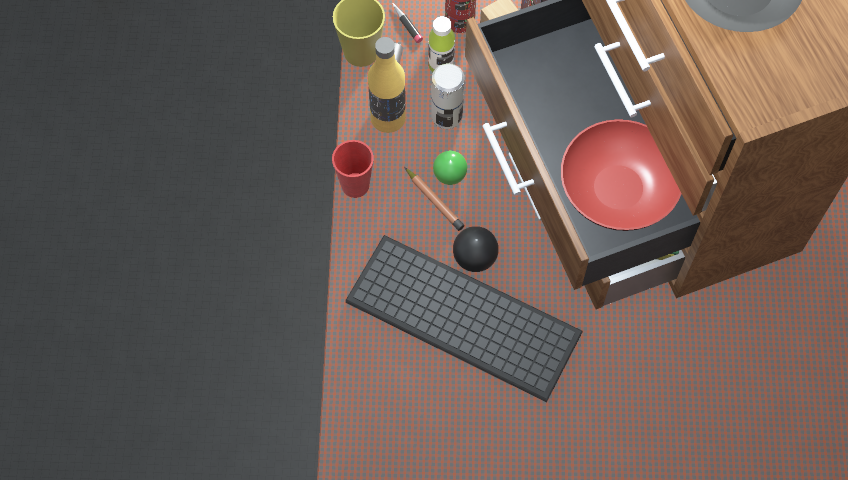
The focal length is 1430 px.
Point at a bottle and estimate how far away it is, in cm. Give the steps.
Position in the image: (386, 88)
Edge pixels: (368, 85), (404, 84)
Size in the image = √((404 - 368)² + (85 - 84)²) = 36 px
True size ≈ 5.8 cm
Distance = focal length × true size / size in the image = 1430 × 5.8 / 36 = 230.4 cm
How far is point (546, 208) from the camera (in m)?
2.133
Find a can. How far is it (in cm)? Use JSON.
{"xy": [447, 96], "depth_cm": 231.3}
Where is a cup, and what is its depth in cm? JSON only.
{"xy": [357, 25], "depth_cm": 246.1}
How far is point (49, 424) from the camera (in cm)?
309.6
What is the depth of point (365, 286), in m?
2.284
